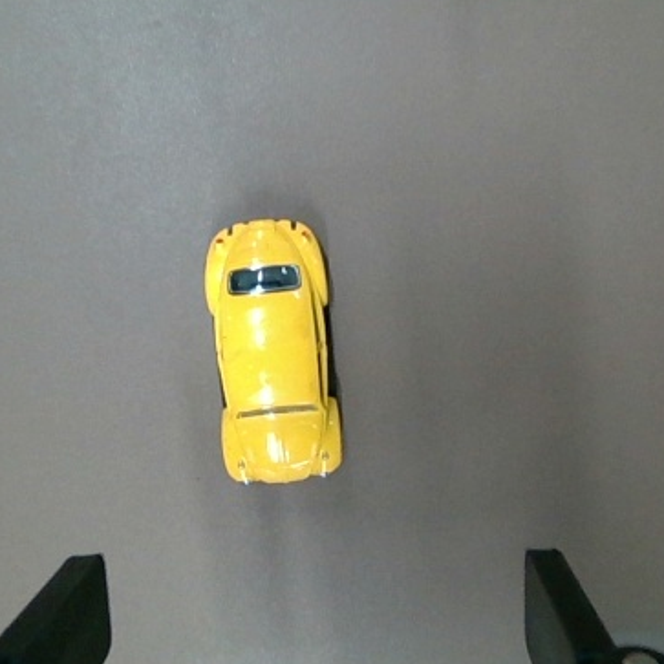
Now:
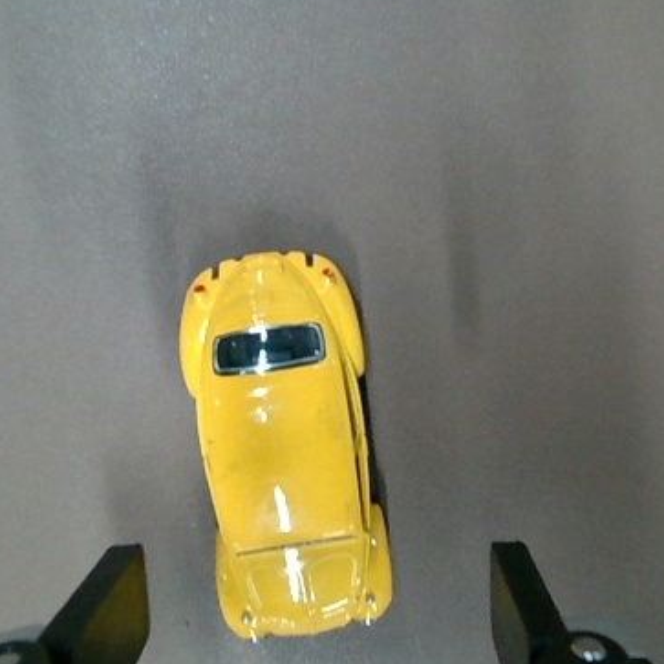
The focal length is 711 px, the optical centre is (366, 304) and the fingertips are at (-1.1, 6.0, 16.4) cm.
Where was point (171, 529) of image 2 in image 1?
[190, 402]
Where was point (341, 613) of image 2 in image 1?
[304, 469]
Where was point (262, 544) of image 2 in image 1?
[254, 408]
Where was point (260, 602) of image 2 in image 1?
[251, 456]
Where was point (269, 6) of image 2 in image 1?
[273, 54]
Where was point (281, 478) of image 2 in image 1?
[268, 365]
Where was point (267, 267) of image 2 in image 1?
[265, 229]
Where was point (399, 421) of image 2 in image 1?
[352, 340]
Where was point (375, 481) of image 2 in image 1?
[333, 378]
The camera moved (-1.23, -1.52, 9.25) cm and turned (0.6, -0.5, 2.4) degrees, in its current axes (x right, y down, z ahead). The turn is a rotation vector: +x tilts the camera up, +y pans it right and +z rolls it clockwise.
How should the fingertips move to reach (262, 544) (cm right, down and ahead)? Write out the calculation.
Same point in image 1: (254, 408)
Lens distortion: small
With the camera's turn undone = (254, 408) rotated by (-0.6, 0.5, -2.4) degrees = (265, 420)
Parallax in y = 420 - 544 = -124 px
Pixels from centre = 420 - 304 = 116 px
Depth = (focal length * move down - pixels from centre * move ahead) / parallax = (711 * (-1.52) - 116 * 9.25) / (-124) = (-1080.72 - 1073) / (-124) = -2153.72 / (-124) = 17.4 cm
Right of the camera = (x - centre x) * depth / focal length = (262 - 366) * 17.4 / 711 = -2.5 cm
Down from the camera = (y - centre y) * depth / focal length = (544 - 304) * 17.4 / 711 = 5.9 cm
Offset = (right, down, depth) - fingertips = (-2.5, 5.9, 17.4) - (-1.1, 6.0, 16.4) = (-1.4, -0.1, 1.0) cm
Would closing now pinch that exact spot? maybe
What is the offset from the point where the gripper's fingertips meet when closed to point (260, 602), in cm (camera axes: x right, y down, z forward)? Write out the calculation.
Same point in image 1: (251, 456)
Lens distortion: small
With the camera's turn undone = (251, 456) rotated by (-0.6, 0.5, -2.4) degrees = (264, 468)
Parallax in y = 468 - 602 = -134 px
Pixels from centre = 468 - 304 = 164 px
Depth = (focal length * move down - pixels from centre * move ahead) / parallax = (711 * (-1.52) - 164 * 9.25) / (-134) = (-1080.72 - 1517) / (-134) = -2597.72 / (-134) = 19.4 cm
Right of the camera = (x - centre x) * depth / focal length = (260 - 366) * 19.4 / 711 = -2.9 cm
Down from the camera = (y - centre y) * depth / focal length = (602 - 304) * 19.4 / 711 = 8.1 cm
Offset = (right, down, depth) - fingertips = (-2.9, 8.1, 19.4) - (-1.1, 6.0, 16.4) = (-1.8, 2.1, 3.0) cm
Would closing now pinch that exact spot? no
